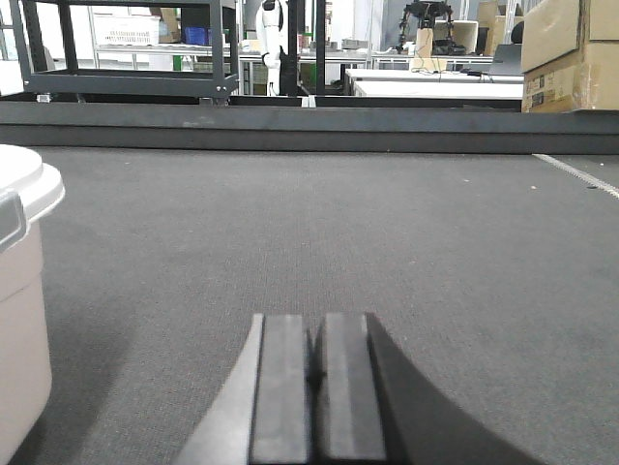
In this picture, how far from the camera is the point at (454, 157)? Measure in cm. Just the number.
91.0
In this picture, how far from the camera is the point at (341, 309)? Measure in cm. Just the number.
40.6
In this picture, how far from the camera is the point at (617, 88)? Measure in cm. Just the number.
88.5
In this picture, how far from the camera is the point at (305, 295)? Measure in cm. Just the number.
42.5
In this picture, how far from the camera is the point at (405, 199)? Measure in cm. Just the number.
68.0
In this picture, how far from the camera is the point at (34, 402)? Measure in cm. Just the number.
27.0
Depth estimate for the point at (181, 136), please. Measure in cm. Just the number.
93.0
